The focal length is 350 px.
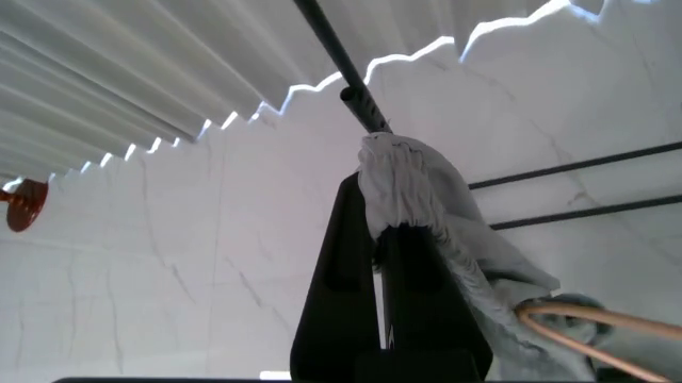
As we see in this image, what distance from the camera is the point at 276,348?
1219 mm

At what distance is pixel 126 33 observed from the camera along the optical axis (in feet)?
3.802

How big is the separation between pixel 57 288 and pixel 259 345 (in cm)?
133.1

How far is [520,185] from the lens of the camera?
107.1 cm

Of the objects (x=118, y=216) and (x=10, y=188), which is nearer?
(x=118, y=216)

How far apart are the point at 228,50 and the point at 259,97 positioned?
0.299m

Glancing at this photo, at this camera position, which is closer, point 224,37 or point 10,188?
point 224,37

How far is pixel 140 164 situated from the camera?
6.244 ft

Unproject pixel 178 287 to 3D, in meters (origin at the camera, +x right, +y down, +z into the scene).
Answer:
(-0.701, 0.421, 1.491)

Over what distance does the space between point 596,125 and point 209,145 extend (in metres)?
1.578

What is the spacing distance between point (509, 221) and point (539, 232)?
3.34 inches

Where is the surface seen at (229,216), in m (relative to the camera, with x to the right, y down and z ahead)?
(-0.488, 0.112, 1.529)

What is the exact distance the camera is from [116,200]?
1875 millimetres

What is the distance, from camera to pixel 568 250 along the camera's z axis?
3.176ft

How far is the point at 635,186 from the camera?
94.6 cm

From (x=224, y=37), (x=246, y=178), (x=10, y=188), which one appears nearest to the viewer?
(x=224, y=37)

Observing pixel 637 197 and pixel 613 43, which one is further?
pixel 613 43

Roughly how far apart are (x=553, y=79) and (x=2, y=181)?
10.157 feet

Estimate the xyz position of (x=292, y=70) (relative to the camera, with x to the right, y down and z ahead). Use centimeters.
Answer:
(-19.9, -50.9, 145.2)

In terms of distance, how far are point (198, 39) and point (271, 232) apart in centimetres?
76.0

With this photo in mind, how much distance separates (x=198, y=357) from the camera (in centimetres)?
132.5

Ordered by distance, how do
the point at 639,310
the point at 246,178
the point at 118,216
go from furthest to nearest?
1. the point at 118,216
2. the point at 246,178
3. the point at 639,310

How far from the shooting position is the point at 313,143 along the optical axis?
4.783 ft
